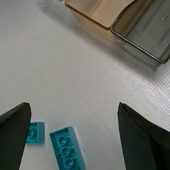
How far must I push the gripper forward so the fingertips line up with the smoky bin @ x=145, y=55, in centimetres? 11
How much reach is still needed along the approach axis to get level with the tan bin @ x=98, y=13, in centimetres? 22
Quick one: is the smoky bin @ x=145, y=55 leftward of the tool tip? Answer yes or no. no
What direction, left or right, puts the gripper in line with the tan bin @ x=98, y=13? right
